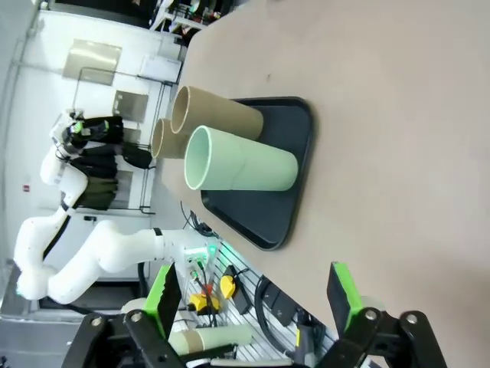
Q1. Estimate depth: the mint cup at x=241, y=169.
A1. Seen from the camera, the mint cup at x=241, y=169 lies at a depth of 36.7 cm.

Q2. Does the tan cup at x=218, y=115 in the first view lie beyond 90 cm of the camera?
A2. no

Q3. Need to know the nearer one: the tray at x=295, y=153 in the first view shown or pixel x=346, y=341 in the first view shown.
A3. Out of the tray at x=295, y=153 in the first view shown and pixel x=346, y=341 in the first view shown, closest to the camera is pixel x=346, y=341 in the first view shown.

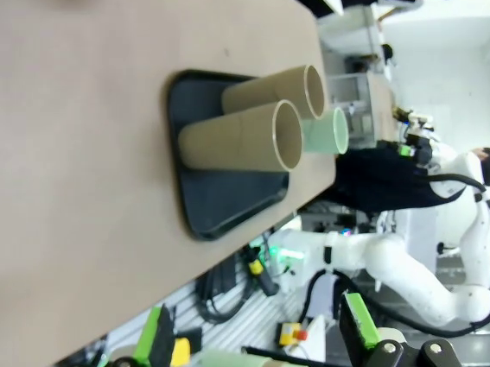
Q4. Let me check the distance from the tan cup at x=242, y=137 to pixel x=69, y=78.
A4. Straight-line distance, the tan cup at x=242, y=137 to pixel x=69, y=78: 21.2 cm.

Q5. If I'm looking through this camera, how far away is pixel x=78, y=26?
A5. Looking through the camera, pixel x=78, y=26 is about 29.8 cm away.

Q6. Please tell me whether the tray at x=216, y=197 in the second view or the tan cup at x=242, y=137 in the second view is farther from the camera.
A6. Of the two, the tray at x=216, y=197 in the second view and the tan cup at x=242, y=137 in the second view, the farther is the tray.

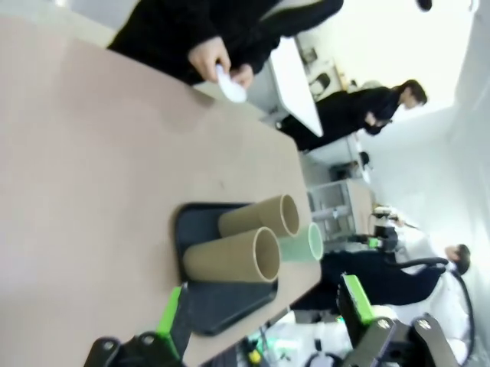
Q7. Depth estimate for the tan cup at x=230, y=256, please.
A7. The tan cup at x=230, y=256 appears at a camera distance of 42.3 cm.

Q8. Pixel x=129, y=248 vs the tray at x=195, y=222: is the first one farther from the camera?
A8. no

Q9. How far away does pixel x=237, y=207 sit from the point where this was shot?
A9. From the lens, pixel x=237, y=207 is about 67.1 cm away.

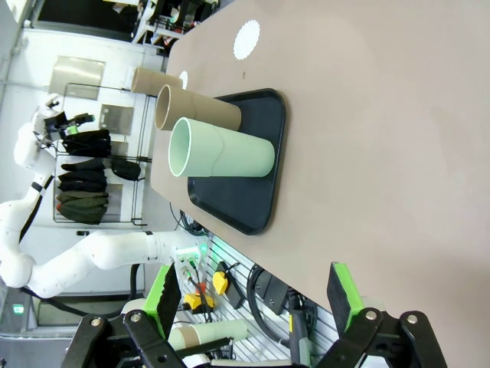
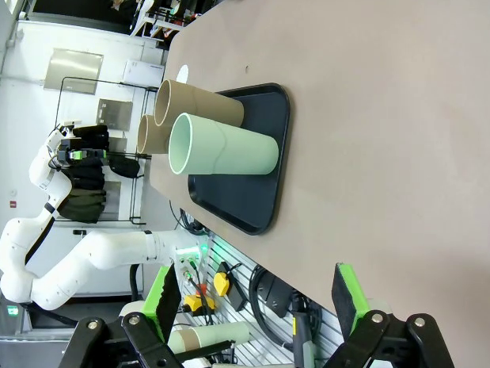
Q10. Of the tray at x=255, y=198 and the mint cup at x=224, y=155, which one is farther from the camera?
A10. Ranking the mint cup at x=224, y=155 and the tray at x=255, y=198 by depth, the farther comes out as the tray.

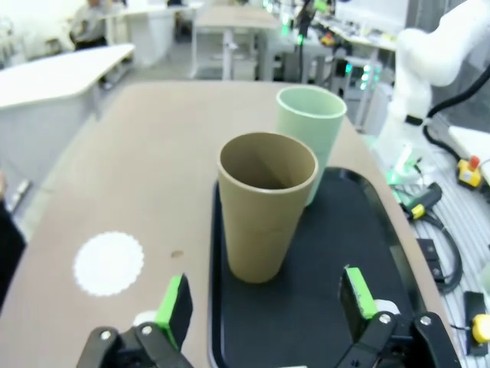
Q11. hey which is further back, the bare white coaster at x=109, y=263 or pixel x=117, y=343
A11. Between the bare white coaster at x=109, y=263 and pixel x=117, y=343, the greater distance from the camera belongs to the bare white coaster at x=109, y=263.

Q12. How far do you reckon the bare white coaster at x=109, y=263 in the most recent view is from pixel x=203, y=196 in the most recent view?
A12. A straight line from the bare white coaster at x=109, y=263 in the most recent view to pixel x=203, y=196 in the most recent view would be 17.1 cm long.

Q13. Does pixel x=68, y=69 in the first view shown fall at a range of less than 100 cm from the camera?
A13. no

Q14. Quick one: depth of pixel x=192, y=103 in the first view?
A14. The scene depth at pixel x=192, y=103 in the first view is 42.6 cm.

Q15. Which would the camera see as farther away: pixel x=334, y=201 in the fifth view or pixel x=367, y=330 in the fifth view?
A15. Of the two, pixel x=334, y=201 in the fifth view and pixel x=367, y=330 in the fifth view, the farther is pixel x=334, y=201 in the fifth view.

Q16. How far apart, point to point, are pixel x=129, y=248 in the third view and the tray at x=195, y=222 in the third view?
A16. Going straight from pixel x=129, y=248 in the third view to the tray at x=195, y=222 in the third view covers 16.6 cm.

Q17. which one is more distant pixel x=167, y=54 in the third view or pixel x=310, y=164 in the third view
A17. Of the pair pixel x=167, y=54 in the third view and pixel x=310, y=164 in the third view, the one farther out is pixel x=310, y=164 in the third view.

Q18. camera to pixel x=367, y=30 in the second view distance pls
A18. Relative to the camera, pixel x=367, y=30 in the second view sits at a depth of 336.1 cm.

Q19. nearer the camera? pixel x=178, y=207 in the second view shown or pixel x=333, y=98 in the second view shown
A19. Pixel x=178, y=207 in the second view shown and pixel x=333, y=98 in the second view shown differ in depth, and the closer of them is pixel x=178, y=207 in the second view shown.

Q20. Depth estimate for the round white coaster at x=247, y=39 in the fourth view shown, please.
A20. The estimated depth of the round white coaster at x=247, y=39 in the fourth view shown from the camera is 55.0 cm.

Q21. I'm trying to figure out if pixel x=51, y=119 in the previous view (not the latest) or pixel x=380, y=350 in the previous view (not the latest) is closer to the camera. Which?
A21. Between pixel x=51, y=119 in the previous view (not the latest) and pixel x=380, y=350 in the previous view (not the latest), the lens is nearest to pixel x=380, y=350 in the previous view (not the latest).

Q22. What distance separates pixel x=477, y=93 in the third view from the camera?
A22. From the look of it, pixel x=477, y=93 in the third view is 278.4 cm from the camera.

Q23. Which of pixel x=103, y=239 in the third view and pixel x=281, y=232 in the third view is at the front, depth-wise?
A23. In the depth comparison of pixel x=103, y=239 in the third view and pixel x=281, y=232 in the third view, the closer one is pixel x=103, y=239 in the third view.

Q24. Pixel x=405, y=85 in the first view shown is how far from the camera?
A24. From where the picture was taken, pixel x=405, y=85 in the first view shown is about 28.0 cm away.

